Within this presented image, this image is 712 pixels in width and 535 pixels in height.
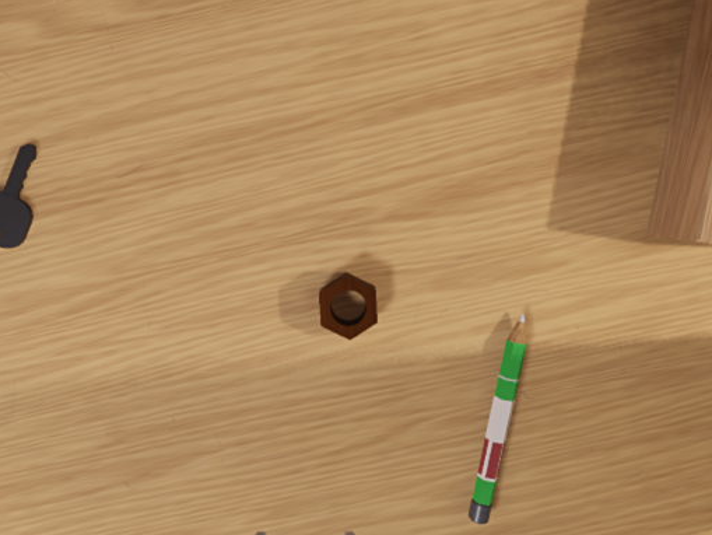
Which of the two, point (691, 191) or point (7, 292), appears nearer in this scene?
point (691, 191)

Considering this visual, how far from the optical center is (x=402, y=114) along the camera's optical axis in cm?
27.1

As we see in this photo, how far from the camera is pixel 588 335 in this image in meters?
0.284

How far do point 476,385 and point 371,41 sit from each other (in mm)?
167

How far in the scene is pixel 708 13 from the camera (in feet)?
0.827

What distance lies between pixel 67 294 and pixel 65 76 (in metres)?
0.099

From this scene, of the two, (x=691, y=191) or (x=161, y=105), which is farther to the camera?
(x=161, y=105)

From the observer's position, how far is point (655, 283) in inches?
11.08

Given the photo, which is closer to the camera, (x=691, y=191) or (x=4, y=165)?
(x=691, y=191)

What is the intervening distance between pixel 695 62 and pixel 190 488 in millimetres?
300

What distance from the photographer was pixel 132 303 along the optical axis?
0.919 feet

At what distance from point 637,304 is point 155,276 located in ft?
0.743

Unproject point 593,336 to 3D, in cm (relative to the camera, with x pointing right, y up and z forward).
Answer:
(11.3, -3.3, 28.4)

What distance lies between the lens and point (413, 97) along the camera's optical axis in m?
0.270

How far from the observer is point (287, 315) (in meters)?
0.281

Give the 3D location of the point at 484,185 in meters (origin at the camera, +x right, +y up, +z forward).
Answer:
(0.059, 0.038, 0.275)

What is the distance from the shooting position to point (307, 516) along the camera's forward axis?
0.294 metres
